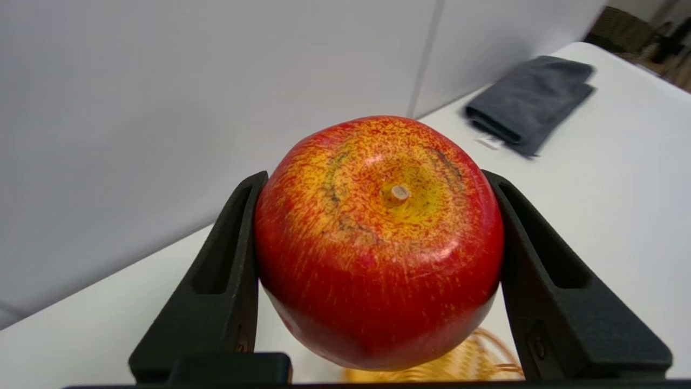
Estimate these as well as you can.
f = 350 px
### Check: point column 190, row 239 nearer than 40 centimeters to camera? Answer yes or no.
Yes

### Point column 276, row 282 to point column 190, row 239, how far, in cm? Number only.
26.3

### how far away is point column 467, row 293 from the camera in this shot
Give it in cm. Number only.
7.8

